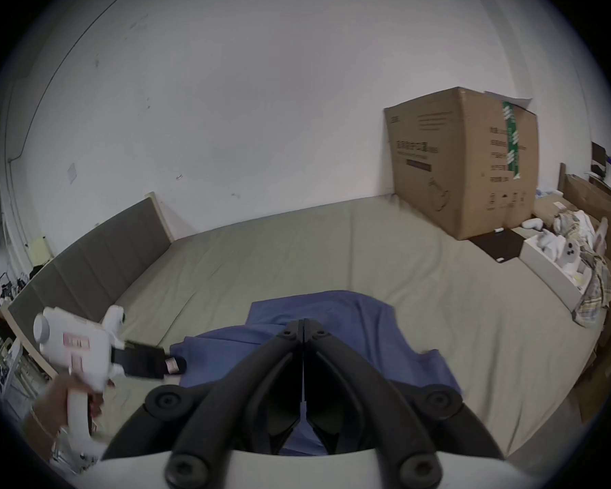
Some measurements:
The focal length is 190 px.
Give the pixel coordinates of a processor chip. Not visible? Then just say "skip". skip
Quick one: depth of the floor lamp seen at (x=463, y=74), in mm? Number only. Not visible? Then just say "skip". skip
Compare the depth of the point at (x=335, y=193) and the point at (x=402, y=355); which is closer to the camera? point at (x=402, y=355)
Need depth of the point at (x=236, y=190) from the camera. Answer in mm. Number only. 1052
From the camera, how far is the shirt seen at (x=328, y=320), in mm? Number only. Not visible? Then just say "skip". 381
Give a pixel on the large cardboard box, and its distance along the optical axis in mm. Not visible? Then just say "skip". (x=459, y=163), 445 mm
